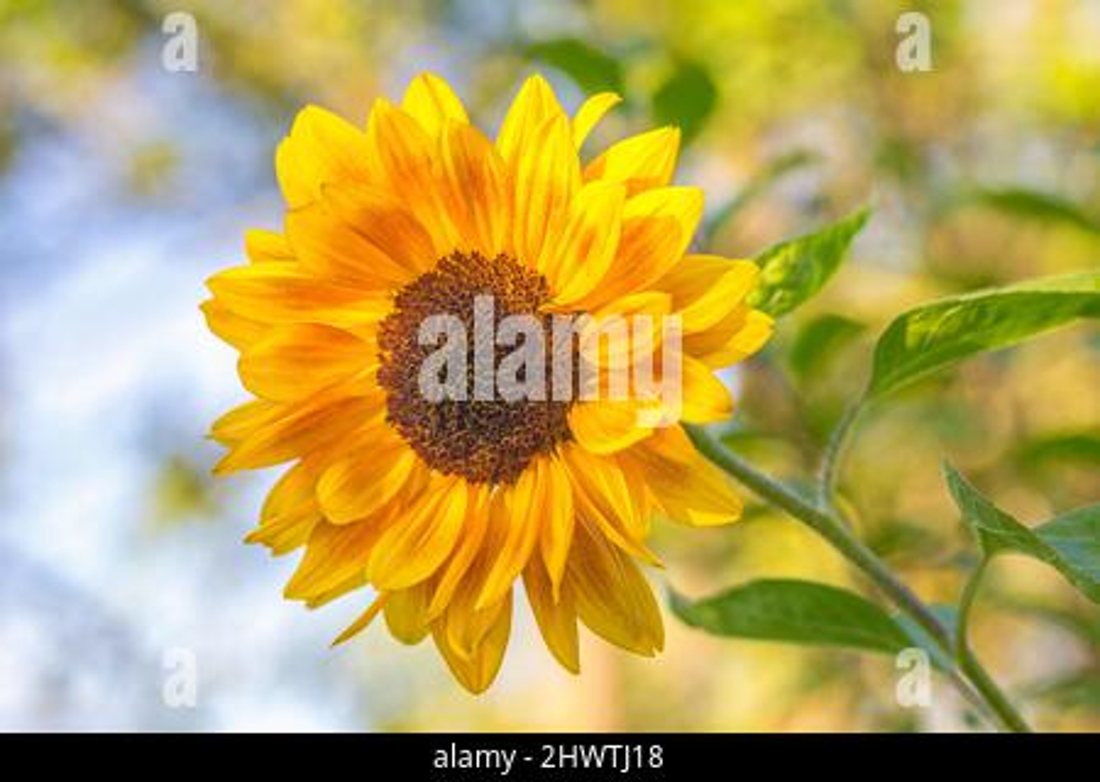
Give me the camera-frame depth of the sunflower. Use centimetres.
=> 56.2
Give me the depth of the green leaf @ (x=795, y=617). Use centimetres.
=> 59.1
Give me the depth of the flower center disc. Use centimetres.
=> 56.3
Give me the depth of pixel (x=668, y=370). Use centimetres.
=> 52.0
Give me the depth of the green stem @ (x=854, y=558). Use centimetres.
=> 53.0
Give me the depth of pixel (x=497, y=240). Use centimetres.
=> 55.6
